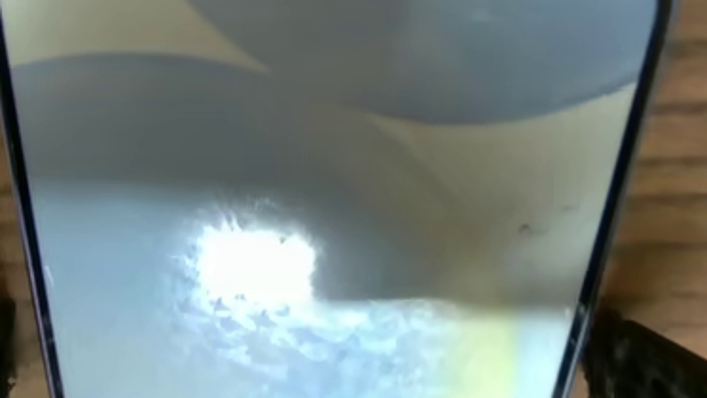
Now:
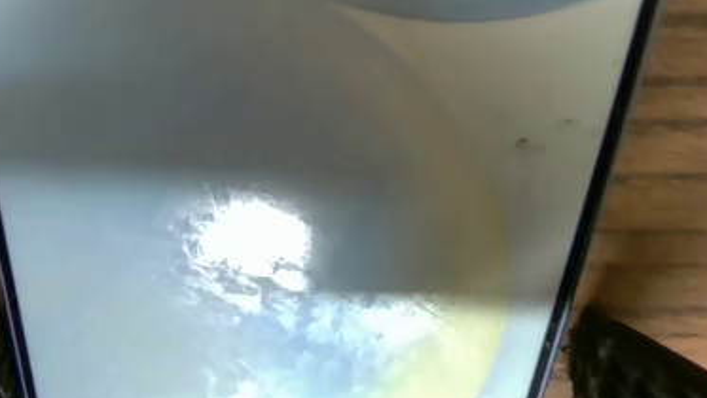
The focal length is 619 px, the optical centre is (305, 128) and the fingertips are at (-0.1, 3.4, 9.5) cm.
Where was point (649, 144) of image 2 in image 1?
[642, 218]
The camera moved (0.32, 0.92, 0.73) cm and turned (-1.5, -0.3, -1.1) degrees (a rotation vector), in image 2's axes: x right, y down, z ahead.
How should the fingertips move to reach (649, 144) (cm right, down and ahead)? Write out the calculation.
Same point in image 1: (642, 218)
Lens distortion: small
Corrected for the turn = (642, 218) rotated by (1.5, 0.3, 1.1) degrees = (643, 208)
Shift in y = 208 - 144 = 64 px
Pixels from centre = 208 - 128 = 80 px
Depth = (focal length × move down - pixels from centre × move ahead) / shift = (619 × 0.92 - 80 × 0.73) / 64 = (569.48 - 58.4) / 64 = 511.08 / 64 = 8.0 cm
Right of the camera = (x - centre x) × depth / focal length = (649 - 305) × 8.0 / 619 = 4.4 cm
Down from the camera = (y - centre y) × depth / focal length = (144 - 128) × 8.0 / 619 = 0.2 cm
From the fingertips = (right, down, depth) - fingertips = (4.4, 0.2, 8.0) - (-0.1, 3.4, 9.5) = (4.5, -3.2, -1.5) cm
If I closed now, would that point be between the fingertips? no
